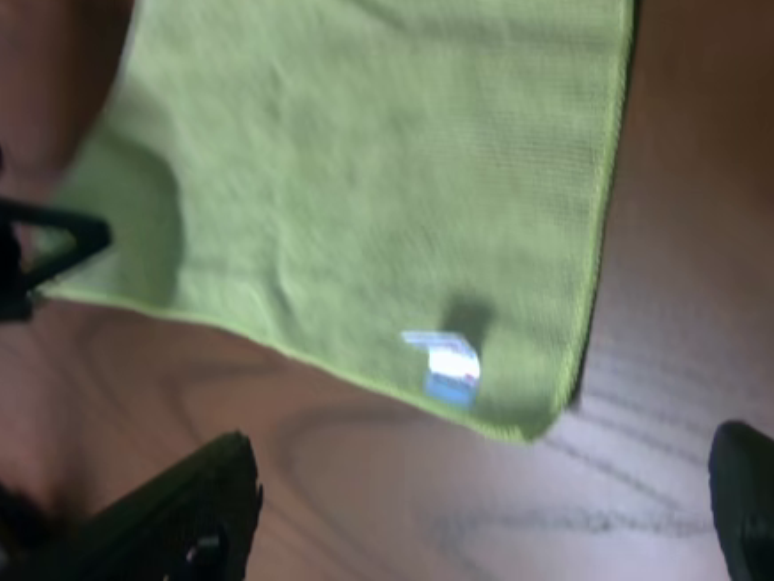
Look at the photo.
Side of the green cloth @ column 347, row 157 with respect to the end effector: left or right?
Left for the green cloth.

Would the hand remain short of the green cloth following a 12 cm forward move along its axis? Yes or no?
Yes

